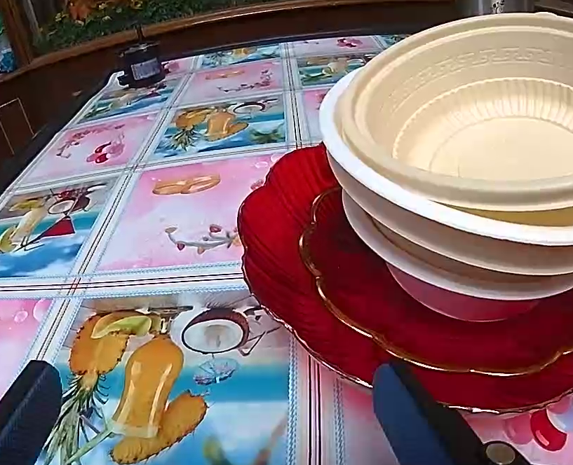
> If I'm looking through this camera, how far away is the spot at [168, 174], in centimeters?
around 34.9 centimeters
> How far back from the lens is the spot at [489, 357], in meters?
around 0.155 meters
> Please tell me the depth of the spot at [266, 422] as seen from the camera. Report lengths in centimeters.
around 16.6 centimeters
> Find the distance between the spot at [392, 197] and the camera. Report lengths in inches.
around 5.2 inches
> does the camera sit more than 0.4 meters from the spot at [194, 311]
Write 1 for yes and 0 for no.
0
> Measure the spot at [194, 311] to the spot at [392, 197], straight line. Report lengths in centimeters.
around 13.2 centimeters
